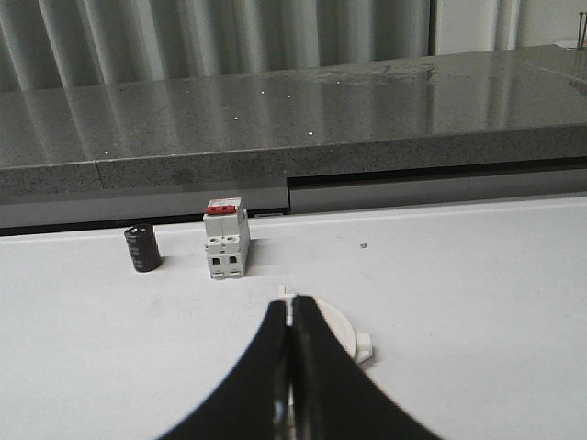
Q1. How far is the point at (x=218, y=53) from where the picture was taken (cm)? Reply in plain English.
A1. It's 108.3 centimeters away.

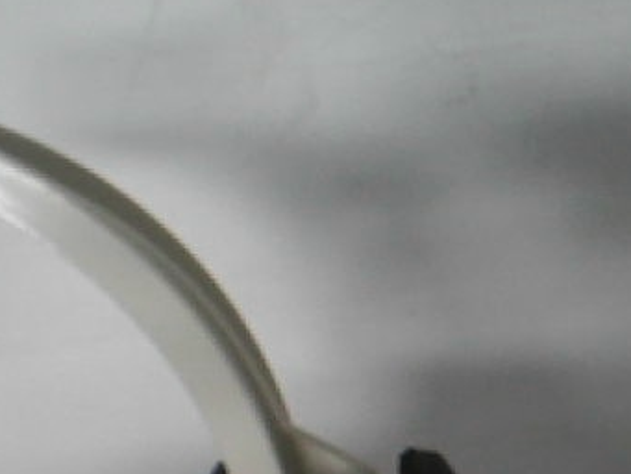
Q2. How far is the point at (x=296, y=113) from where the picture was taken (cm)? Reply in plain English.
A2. It's 17.6 centimeters away.

